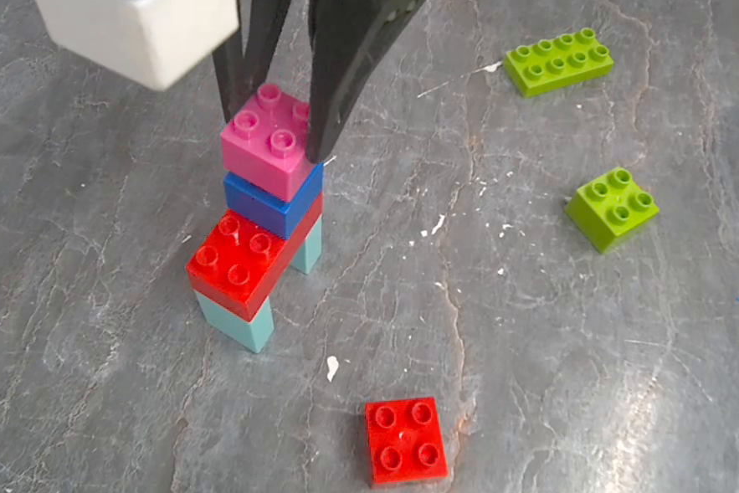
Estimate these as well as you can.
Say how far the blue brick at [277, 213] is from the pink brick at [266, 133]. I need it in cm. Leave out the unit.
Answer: 3.2
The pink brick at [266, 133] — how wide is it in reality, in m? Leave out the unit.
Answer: 0.034
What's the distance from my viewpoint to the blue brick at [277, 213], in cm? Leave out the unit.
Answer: 22.9
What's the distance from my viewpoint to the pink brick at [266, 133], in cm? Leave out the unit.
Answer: 21.4
